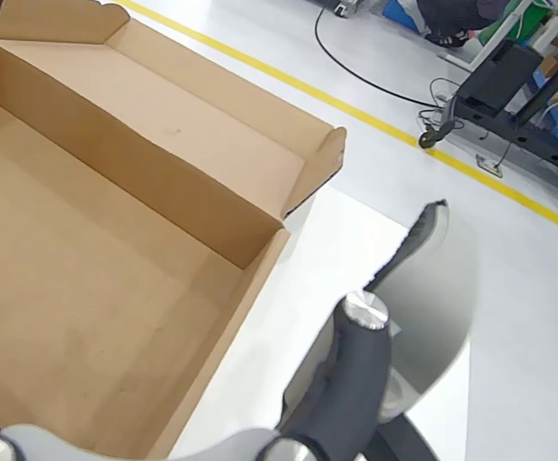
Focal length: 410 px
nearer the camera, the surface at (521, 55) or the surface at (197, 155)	The surface at (197, 155)
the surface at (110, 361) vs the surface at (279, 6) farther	The surface at (279, 6)
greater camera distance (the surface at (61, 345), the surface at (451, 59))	The surface at (451, 59)
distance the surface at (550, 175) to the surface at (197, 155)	7.9 ft
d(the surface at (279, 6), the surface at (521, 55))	4.4 ft
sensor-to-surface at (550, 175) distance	7.6 ft
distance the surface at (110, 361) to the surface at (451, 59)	9.9 ft
